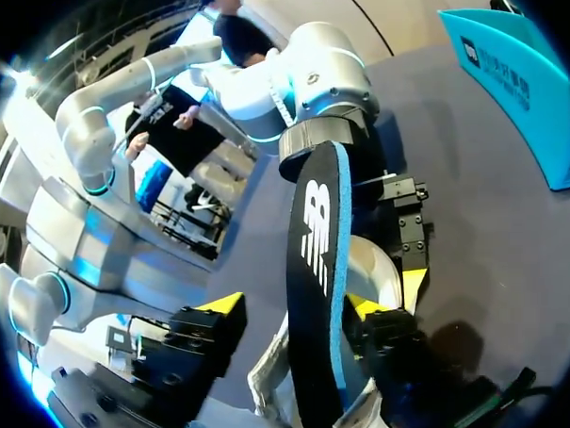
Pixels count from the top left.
Give the depth of the spot at pixel <265, 145> relative to the camera.
1) 0.329 meters
2) 0.184 meters
1
What distance separates the spot at pixel <214, 205> from the camera?
1) 2.292 meters
2) 0.666 meters
3) 1.235 meters
1
Does the spot at pixel <305, 131> appear deeper in the image than the spot at pixel <178, 336>?
1) No
2) Yes
2
How far away from the viewer does the spot at pixel <257, 219> sit?
1) 0.425 meters
2) 0.798 meters
3) 0.226 meters
4) 1.499 meters
1
Hey, which is nearer the camera, the spot at pixel <203, 205> or the spot at pixel <379, 280>?
1) the spot at pixel <379, 280>
2) the spot at pixel <203, 205>
1
What's the straight distance from the spot at pixel <178, 336> over to the spot at pixel <214, 205>?
1) 1.405 meters
2) 2.377 meters
3) 0.830 meters
2
